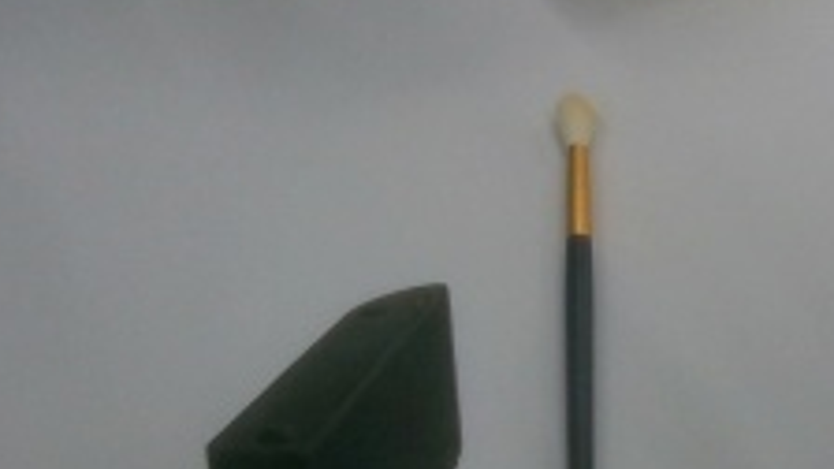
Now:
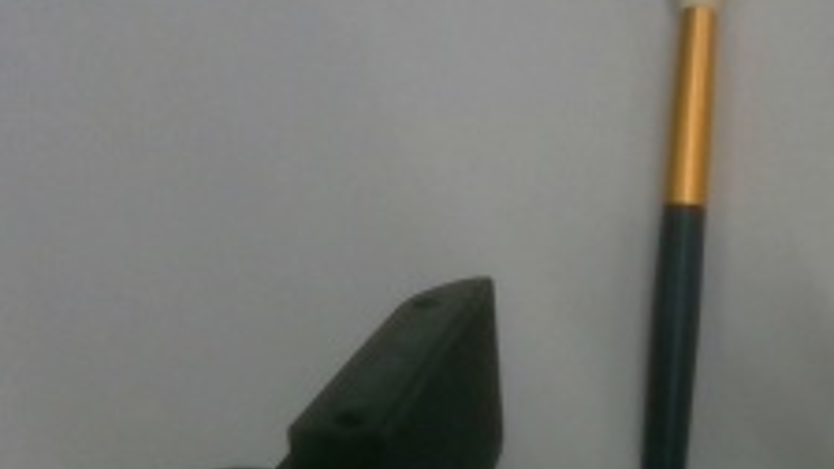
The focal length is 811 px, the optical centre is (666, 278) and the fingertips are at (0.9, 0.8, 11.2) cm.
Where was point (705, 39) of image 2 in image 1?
[583, 160]
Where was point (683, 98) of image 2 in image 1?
[573, 186]
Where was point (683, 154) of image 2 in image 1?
[575, 213]
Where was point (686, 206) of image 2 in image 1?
[583, 238]
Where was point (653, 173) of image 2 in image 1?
[557, 229]
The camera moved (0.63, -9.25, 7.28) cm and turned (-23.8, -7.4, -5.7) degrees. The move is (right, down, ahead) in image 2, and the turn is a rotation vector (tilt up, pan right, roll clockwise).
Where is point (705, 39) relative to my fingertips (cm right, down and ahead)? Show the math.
Match in image 1: (583, 160)
Lens distortion: small
Without the rotation = (583, 160) rotated by (23.8, 7.4, 5.7) degrees = (717, -233)
Disparity in y = -233 - 39 = -272 px
Pixels from centre = -233 - 278 = -511 px
Depth = (focal length * move down - pixels from centre * move ahead) / disparity = (811 * (-9.25) - (-511) * 7.28) / (-272) = (-7501.75 - (-3720.08)) / (-272) = -3781.67 / (-272) = 13.9 cm
Right of the camera = (x - centre x) * depth / focal length = (705 - 666) * 13.9 / 811 = 0.7 cm
Down from the camera = (y - centre y) * depth / focal length = (39 - 278) * 13.9 / 811 = -4.1 cm
Offset = (right, down, depth) - fingertips = (0.7, -4.1, 13.9) - (0.9, 0.8, 11.2) = (-0.2, -4.9, 2.7) cm
If I closed now, would that point be between the fingertips? no
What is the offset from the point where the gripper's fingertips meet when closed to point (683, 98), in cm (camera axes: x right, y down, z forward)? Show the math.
Match in image 1: (573, 186)
Lens distortion: small
Without the rotation = (573, 186) rotated by (23.8, 7.4, 5.7) degrees = (703, -199)
Disparity in y = -199 - 98 = -297 px
Pixels from centre = -199 - 278 = -477 px
Depth = (focal length * move down - pixels from centre * move ahead) / disparity = (811 * (-9.25) - (-477) * 7.28) / (-297) = (-7501.75 - (-3472.56)) / (-297) = -4029.19 / (-297) = 13.6 cm
Right of the camera = (x - centre x) * depth / focal length = (683 - 666) * 13.6 / 811 = 0.3 cm
Down from the camera = (y - centre y) * depth / focal length = (98 - 278) * 13.6 / 811 = -3.0 cm
Offset = (right, down, depth) - fingertips = (0.3, -3.0, 13.6) - (0.9, 0.8, 11.2) = (-0.6, -3.8, 2.4) cm
If I closed now, would that point be between the fingertips? no
